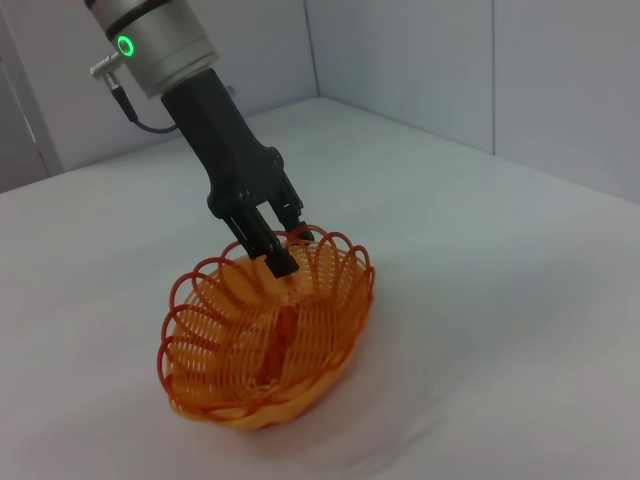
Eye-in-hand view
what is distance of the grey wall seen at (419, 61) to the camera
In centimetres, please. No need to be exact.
I'd say 71 cm.
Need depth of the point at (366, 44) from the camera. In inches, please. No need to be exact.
Somewhere near 31 in.
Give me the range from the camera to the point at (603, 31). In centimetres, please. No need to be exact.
Approximately 48 cm.
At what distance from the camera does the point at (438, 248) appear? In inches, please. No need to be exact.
20 in from the camera.
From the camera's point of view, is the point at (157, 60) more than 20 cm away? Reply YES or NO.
YES
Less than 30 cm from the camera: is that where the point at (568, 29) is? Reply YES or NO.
NO
